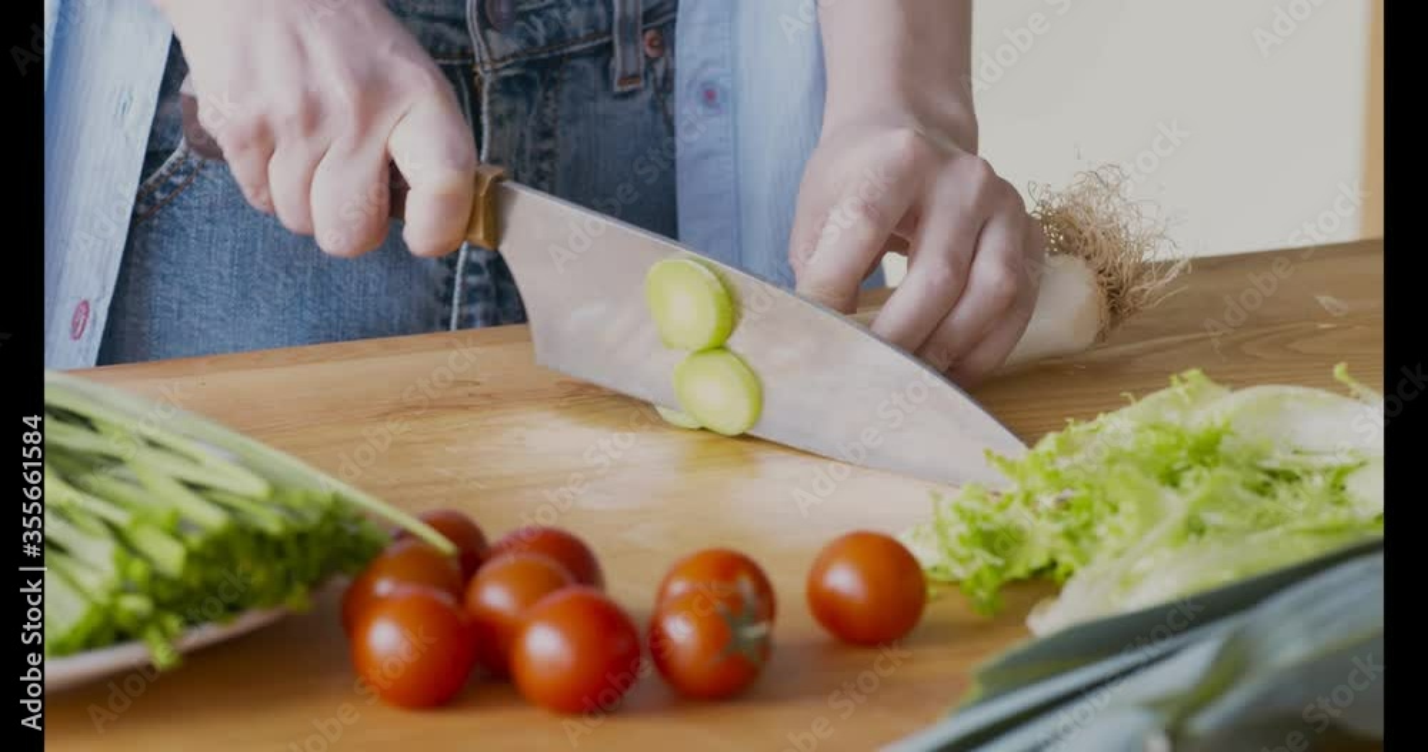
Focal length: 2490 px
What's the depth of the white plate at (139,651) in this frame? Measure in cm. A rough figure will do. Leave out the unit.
65
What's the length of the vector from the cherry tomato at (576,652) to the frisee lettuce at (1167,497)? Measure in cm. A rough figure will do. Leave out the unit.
18
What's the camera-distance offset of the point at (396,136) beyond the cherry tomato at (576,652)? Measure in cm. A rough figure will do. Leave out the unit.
25
